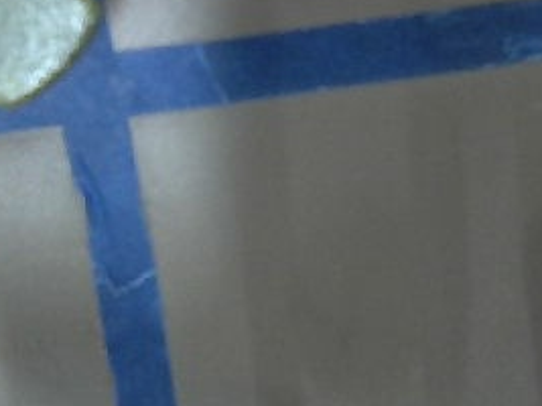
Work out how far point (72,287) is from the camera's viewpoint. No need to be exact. ~15 centimeters.
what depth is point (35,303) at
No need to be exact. ~15 centimeters.
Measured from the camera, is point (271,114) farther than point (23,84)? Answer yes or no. Yes.
